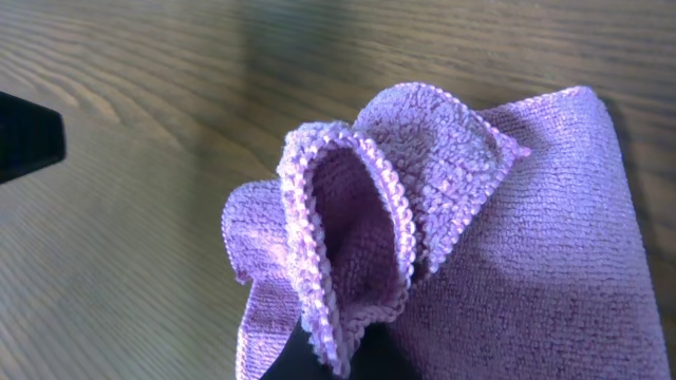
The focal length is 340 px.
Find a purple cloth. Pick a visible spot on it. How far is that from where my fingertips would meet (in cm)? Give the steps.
Where the fingertips would meet: at (334, 314), depth ≈ 9.5 cm
Purple cloth: at (437, 230), depth ≈ 8.7 cm
Forward = object depth − fingertip depth = 8.7 − 9.5 = -0.8 cm
Right of the fingertips ≈ 2.6 cm
Down from the fingertips ≈ -2.4 cm
Total distance = √(forward² + right² + down²) = √((-0.8)² + 2.6² + (-2.4)²) = 3.6 cm
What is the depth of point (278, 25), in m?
0.23
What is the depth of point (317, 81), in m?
0.20
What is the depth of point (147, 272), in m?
0.21
